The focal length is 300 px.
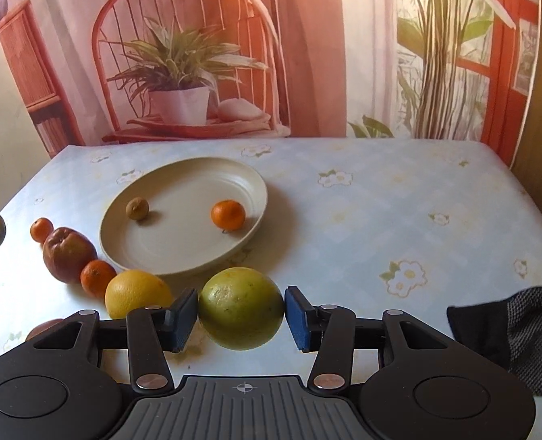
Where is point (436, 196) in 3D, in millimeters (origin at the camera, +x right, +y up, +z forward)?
(205, 29, 333)

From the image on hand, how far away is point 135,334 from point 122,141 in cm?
72.4

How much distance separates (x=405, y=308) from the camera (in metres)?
0.234

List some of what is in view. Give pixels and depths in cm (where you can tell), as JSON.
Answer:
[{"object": "dark dotted cloth", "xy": [517, 328]}, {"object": "yellow-green fruit", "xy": [240, 308], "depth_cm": 12.4}, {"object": "plate", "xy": [190, 167], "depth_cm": 39.4}, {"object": "red apple", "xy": [68, 254], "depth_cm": 25.4}, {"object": "yellow fruit", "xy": [137, 294], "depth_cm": 21.0}]

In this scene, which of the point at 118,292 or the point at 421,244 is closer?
the point at 118,292

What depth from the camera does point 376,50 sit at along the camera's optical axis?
0.434 metres

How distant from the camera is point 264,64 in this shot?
0.484 m

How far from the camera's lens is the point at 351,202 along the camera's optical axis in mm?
340

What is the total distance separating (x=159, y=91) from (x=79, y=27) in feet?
0.819

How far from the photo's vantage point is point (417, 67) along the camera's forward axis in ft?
1.419

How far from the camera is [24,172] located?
0.830 metres

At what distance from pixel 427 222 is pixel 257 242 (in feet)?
0.622

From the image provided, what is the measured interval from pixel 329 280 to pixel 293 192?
134 mm

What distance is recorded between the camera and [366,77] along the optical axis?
47.4cm

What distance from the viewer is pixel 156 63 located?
50.7cm

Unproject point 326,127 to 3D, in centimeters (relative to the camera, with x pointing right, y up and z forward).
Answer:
(11.1, 18.1, 56.4)

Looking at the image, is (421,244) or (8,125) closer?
(421,244)

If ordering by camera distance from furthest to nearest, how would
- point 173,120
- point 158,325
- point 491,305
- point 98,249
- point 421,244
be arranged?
1. point 173,120
2. point 98,249
3. point 421,244
4. point 491,305
5. point 158,325
